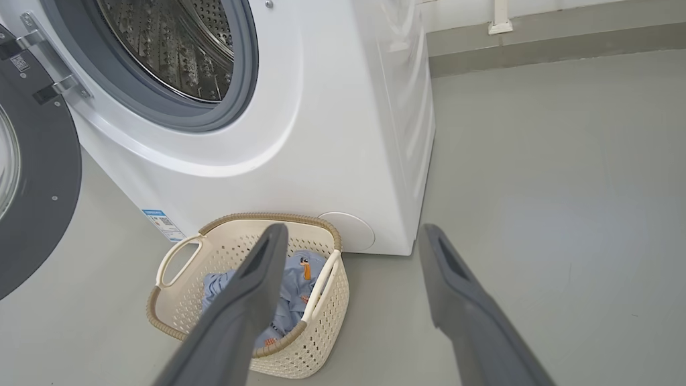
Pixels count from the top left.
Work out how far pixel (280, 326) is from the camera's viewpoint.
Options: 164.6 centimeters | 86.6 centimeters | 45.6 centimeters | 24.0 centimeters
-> 45.6 centimeters
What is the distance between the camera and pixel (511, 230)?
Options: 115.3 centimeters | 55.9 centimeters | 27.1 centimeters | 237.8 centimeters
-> 55.9 centimeters
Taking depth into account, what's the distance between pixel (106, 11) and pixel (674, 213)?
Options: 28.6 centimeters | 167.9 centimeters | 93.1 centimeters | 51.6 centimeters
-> 93.1 centimeters
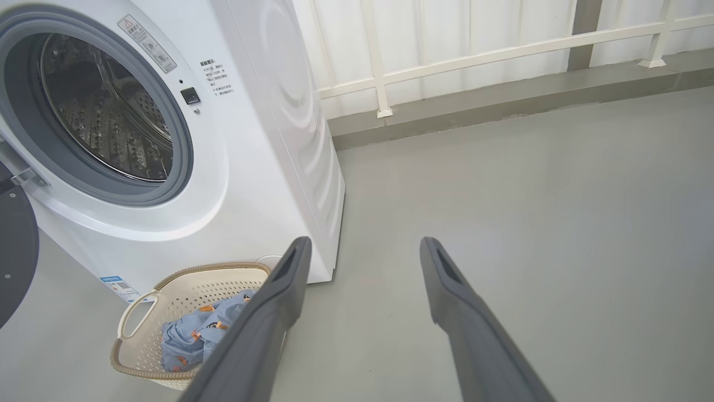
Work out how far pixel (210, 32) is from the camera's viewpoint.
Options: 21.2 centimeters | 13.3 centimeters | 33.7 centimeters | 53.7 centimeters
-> 33.7 centimeters
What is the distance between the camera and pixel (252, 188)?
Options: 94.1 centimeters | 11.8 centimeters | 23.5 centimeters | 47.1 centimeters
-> 47.1 centimeters
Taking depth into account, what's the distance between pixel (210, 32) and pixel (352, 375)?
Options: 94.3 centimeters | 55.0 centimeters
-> 55.0 centimeters
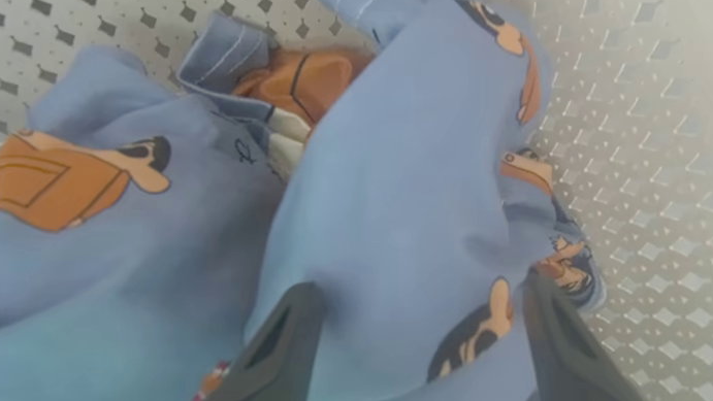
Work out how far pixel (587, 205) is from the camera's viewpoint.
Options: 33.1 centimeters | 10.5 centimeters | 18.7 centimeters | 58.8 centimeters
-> 18.7 centimeters
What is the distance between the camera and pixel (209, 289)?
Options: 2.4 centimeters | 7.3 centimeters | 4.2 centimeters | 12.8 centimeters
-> 12.8 centimeters
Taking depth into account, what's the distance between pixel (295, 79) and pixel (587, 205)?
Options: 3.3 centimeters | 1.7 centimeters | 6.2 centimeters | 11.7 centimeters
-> 11.7 centimeters
